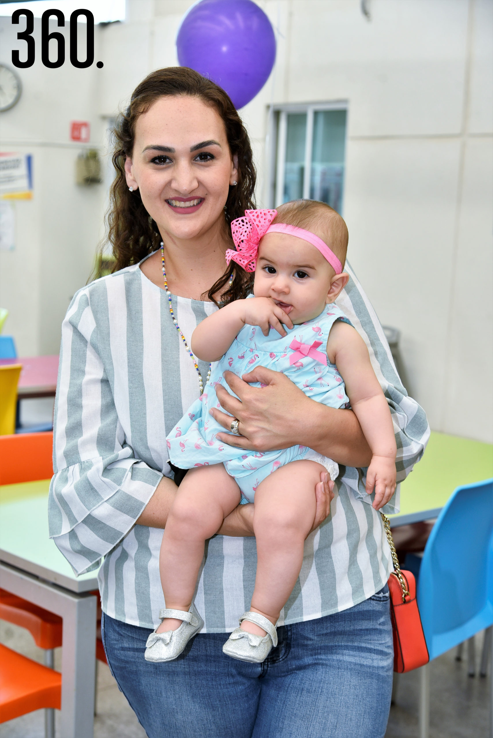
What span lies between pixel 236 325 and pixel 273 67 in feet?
13.7

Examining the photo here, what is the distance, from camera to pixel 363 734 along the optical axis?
130cm

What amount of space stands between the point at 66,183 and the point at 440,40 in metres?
4.09

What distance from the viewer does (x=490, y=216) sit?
4.63m

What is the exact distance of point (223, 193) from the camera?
1418mm

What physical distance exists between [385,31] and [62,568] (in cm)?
438

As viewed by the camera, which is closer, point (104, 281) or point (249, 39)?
point (104, 281)

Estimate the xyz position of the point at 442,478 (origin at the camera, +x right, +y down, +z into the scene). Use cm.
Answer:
(78, 44, 305)

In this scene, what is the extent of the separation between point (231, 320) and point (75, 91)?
6.84 meters

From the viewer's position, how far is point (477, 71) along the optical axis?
183 inches

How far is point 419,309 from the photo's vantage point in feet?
16.8

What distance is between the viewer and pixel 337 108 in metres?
5.68

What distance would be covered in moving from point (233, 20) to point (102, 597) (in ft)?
11.3

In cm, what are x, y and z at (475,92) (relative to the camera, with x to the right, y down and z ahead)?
(140, -169, 467)

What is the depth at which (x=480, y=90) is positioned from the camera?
4.64 meters

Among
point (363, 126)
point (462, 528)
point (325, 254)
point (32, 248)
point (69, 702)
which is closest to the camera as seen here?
point (325, 254)

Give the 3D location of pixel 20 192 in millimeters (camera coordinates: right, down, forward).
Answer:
(-2205, -1723, 7461)

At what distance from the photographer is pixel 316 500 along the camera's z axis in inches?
50.5

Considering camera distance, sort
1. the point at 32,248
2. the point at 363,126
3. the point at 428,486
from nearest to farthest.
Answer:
the point at 428,486 → the point at 363,126 → the point at 32,248

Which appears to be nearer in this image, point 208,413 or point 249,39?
point 208,413

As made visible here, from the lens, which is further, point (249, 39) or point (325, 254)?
point (249, 39)

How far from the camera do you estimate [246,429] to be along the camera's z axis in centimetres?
131

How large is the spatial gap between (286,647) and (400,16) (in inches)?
184
